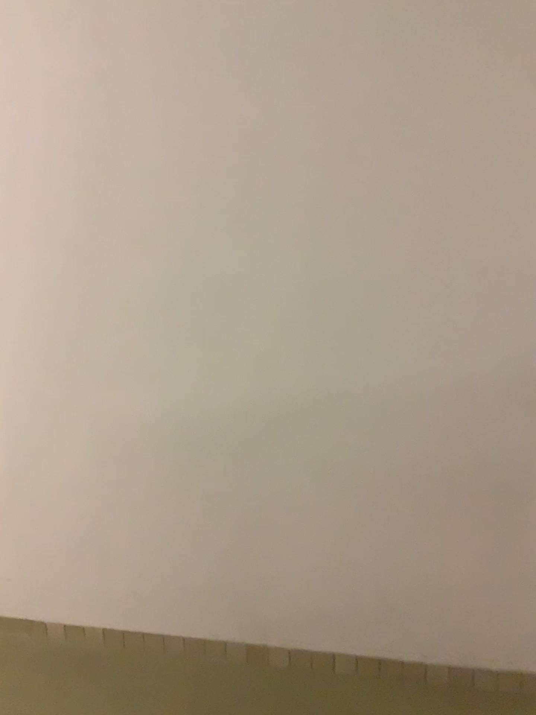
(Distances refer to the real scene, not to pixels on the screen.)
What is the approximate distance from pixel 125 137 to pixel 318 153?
22.5 inches

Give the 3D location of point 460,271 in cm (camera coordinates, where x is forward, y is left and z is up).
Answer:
(166, -54, 22)

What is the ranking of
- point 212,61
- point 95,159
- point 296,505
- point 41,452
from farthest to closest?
point 41,452
point 296,505
point 95,159
point 212,61

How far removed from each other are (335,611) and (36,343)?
1.32 metres

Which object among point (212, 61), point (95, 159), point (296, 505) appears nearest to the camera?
point (212, 61)

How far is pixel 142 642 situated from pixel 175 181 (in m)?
1.58

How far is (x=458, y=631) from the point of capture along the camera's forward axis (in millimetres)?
1896

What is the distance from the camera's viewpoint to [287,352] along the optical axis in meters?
1.81

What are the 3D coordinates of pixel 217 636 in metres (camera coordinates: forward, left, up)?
(2.07, 0.17, -1.00)

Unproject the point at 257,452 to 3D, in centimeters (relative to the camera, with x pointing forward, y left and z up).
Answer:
(190, 3, -33)

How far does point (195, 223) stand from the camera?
177cm

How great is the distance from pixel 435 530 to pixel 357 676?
0.57 m

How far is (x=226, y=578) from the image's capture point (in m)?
2.01

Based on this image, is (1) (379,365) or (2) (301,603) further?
(2) (301,603)

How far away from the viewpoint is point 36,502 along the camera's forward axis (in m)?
2.10

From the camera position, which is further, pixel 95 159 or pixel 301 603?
pixel 301 603

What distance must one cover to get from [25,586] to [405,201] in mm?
1873

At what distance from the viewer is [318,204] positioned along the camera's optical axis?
1.70 m

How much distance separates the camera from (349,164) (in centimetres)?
166

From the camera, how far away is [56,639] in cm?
214

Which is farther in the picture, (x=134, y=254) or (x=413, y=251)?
(x=134, y=254)

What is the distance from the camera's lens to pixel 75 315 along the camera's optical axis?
1.91 metres

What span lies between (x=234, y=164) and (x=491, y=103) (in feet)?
2.32
